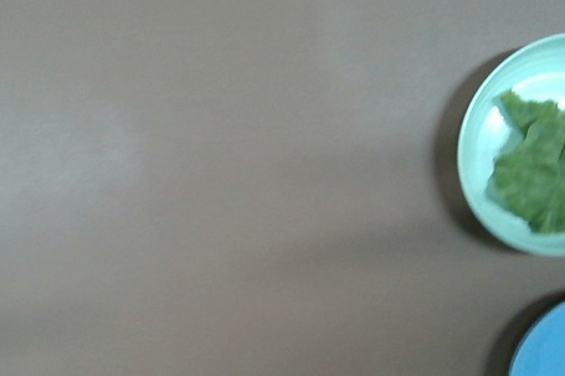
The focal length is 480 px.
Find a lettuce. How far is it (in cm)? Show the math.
Location: (550, 166)
Endpoints: (541, 234), (558, 107)
Apparent size = sqrt((558 - 541)**2 + (234 - 107)**2) = 128 px
Physical size ~ 11.6 cm
Distance from the camera = focal length * physical size / apparent size = 480 * 11.6 / 128 = 43.5 cm
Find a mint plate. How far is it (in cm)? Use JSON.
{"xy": [550, 60], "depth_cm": 43.1}
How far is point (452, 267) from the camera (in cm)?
47.2
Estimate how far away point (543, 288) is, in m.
0.475
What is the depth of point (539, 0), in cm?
43.5
